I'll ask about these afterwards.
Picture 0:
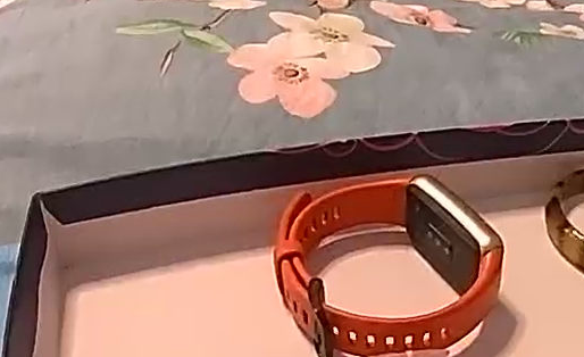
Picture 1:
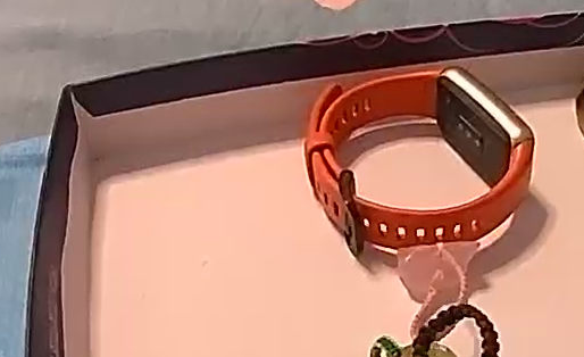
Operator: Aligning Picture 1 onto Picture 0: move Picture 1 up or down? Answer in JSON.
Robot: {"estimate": "down"}
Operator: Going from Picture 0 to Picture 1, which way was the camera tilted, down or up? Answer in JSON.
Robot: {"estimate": "down"}
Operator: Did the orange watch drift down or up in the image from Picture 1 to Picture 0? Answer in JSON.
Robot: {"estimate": "down"}
